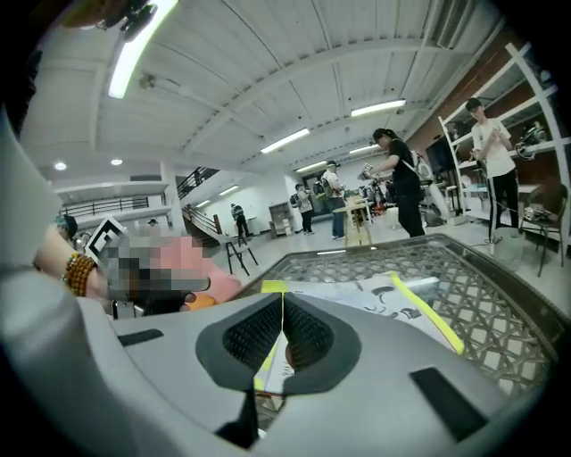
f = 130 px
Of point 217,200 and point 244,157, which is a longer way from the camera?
Point 217,200.
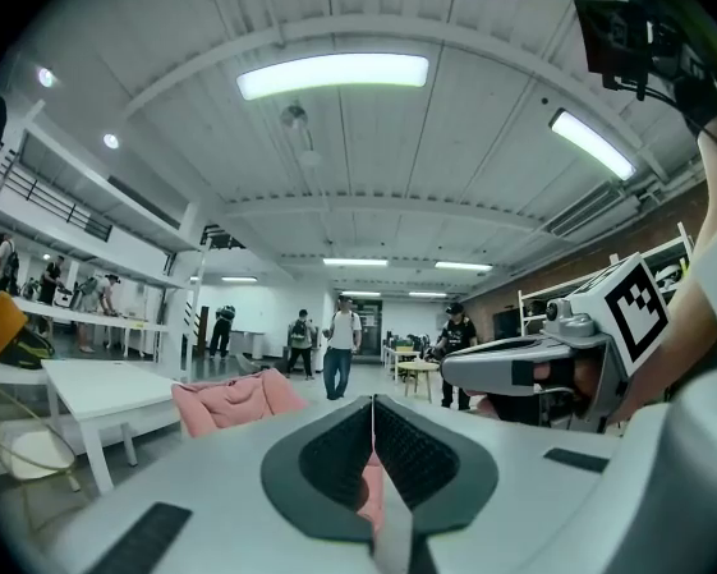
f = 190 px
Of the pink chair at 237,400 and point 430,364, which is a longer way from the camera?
Point 430,364.
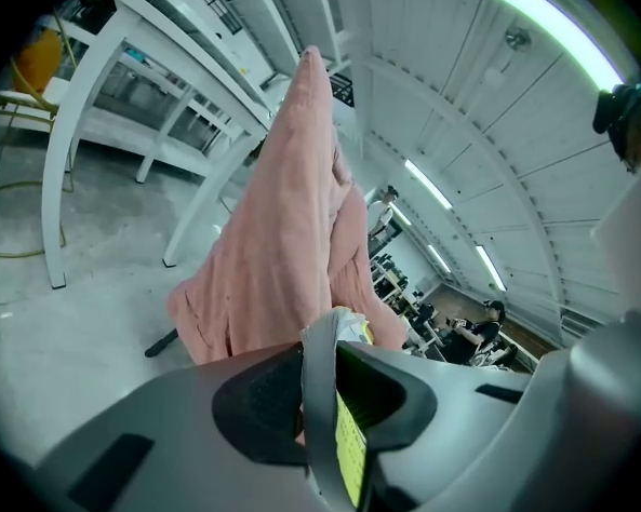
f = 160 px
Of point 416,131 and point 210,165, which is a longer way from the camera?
Point 416,131.
